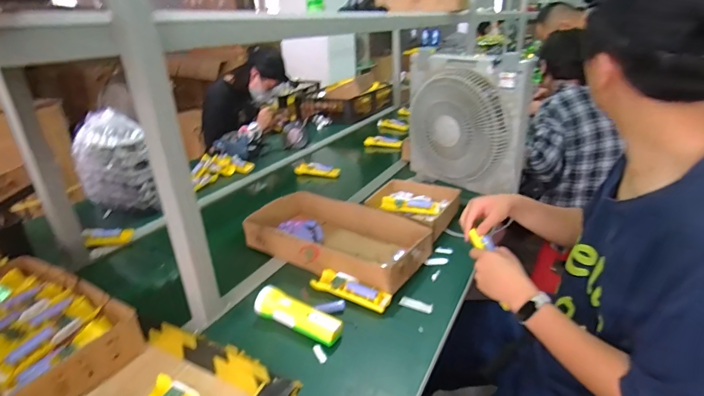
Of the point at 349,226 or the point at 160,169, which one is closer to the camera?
the point at 160,169

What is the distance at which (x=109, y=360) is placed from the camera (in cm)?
61.5

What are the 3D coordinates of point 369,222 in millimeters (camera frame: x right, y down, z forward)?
(49, 67, 1071)

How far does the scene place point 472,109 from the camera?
3.381 ft

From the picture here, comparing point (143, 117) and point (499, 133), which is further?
point (499, 133)

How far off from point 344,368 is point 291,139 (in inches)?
48.88

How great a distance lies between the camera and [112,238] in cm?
103.7

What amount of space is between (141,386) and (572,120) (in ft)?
5.00

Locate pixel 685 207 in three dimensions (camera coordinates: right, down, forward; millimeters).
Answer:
(413, 12, 488)

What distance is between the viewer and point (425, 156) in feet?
4.00

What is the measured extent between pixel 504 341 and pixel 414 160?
1.991 feet

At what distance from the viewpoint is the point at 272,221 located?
1045mm

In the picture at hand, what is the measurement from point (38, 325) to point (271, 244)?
436 mm

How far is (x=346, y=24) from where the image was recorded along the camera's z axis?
1118 mm

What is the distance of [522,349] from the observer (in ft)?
2.60

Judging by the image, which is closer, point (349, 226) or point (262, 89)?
point (349, 226)

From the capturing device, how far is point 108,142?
1112 millimetres

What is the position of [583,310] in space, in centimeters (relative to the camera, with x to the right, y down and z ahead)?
(41.0, 19.9, 69.7)

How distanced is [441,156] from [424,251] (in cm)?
40.4

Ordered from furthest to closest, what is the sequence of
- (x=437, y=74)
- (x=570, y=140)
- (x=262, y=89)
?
1. (x=262, y=89)
2. (x=570, y=140)
3. (x=437, y=74)

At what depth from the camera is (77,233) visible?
0.96 metres

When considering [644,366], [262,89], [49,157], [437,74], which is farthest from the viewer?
[262,89]

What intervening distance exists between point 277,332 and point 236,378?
0.386ft
